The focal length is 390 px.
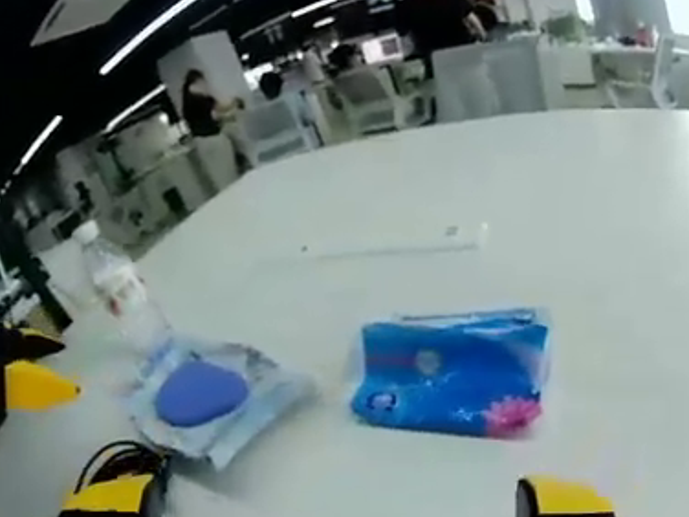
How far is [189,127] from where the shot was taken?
344.4 cm

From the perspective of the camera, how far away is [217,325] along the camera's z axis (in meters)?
0.431

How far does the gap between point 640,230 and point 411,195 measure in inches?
13.02

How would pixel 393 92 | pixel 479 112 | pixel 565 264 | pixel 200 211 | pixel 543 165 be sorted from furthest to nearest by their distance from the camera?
pixel 393 92, pixel 479 112, pixel 200 211, pixel 543 165, pixel 565 264

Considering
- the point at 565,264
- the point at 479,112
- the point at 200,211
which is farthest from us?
the point at 479,112

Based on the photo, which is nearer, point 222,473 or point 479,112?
point 222,473

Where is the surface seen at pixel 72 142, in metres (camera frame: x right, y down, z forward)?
(-3.664, -1.737, 4.186)

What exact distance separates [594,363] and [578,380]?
0.020m

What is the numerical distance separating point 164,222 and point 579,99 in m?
4.844

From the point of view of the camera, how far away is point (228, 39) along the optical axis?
4457 millimetres

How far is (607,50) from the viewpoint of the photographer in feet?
7.541

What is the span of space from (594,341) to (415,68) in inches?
134.52

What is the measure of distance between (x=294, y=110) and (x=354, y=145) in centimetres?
218.3

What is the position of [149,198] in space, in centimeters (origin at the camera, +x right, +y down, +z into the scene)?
(-243.9, -81.5, 442.3)

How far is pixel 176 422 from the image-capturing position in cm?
27.2

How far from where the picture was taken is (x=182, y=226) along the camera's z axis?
0.916 metres

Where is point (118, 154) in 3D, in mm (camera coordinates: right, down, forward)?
(-3071, -1526, 4561)

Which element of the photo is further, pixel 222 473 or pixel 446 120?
pixel 446 120

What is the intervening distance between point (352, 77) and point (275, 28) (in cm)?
115.5

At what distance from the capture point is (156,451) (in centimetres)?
26.5

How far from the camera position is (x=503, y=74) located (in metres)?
1.294

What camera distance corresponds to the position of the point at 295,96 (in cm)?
295.2
